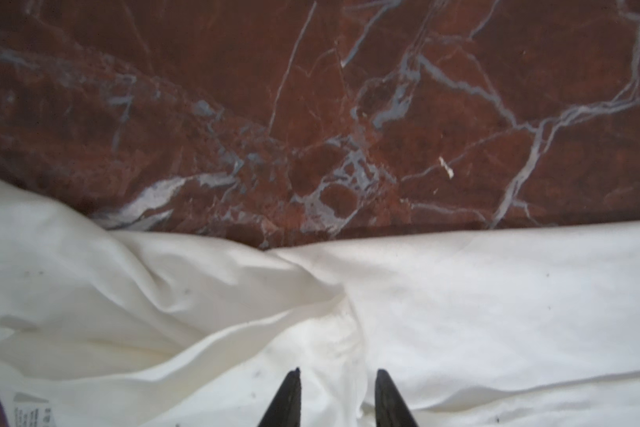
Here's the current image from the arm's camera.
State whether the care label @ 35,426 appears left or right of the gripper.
Left
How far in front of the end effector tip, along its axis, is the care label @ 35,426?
Approximately 3.7 cm
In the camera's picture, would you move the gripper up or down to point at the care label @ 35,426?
Down
